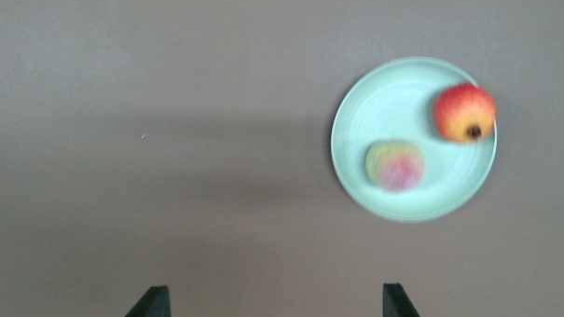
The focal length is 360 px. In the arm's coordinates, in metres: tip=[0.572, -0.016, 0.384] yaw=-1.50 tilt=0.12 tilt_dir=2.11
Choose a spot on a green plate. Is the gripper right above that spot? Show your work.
Green plate: pixel (386, 106)
Spot straight below the gripper: (317, 156)
Offset right in the image ≈ 0.098 m
Offset up in the image ≈ 0.072 m
Image right, in the arm's axes = (cos(yaw), sin(yaw)) = (cos(-1.50), sin(-1.50)) = (0.071, -0.997)
Image up, in the arm's axes = (-sin(yaw), cos(yaw)) = (0.997, 0.071)
Move = offset right × image right + offset up × image up = 0.098 × (0.071, -0.997) + 0.072 × (0.997, 0.071) = (0.079, -0.093) m
Goal = tip + move = (0.572, -0.016) + (0.079, -0.093) = (0.651, -0.109) m
Length of the move = √(0.079² + (-0.093)²) = 0.122 m
Lined up (within 0.02 m)? 0.122 ≥ 0.02, so no
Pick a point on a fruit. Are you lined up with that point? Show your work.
Fruit: pixel (464, 106)
Spot straight below the gripper: (317, 156)
Offset right in the image ≈ 0.183 m
Offset up in the image ≈ 0.073 m
Image right, in the arm's axes = (cos(yaw), sin(yaw)) = (cos(-1.50), sin(-1.50)) = (0.071, -0.997)
Image up, in the arm's axes = (-sin(yaw), cos(yaw)) = (0.997, 0.071)
Move = offset right × image right + offset up × image up = 0.183 × (0.071, -0.997) + 0.073 × (0.997, 0.071) = (0.086, -0.177) m
Goal = tip + move = (0.572, -0.016) + (0.086, -0.177) = (0.658, -0.193) m
Length of the move = √(0.086² + (-0.177)²) = 0.197 m
Lined up (within 0.02 m)? 0.197 ≥ 0.02, so no
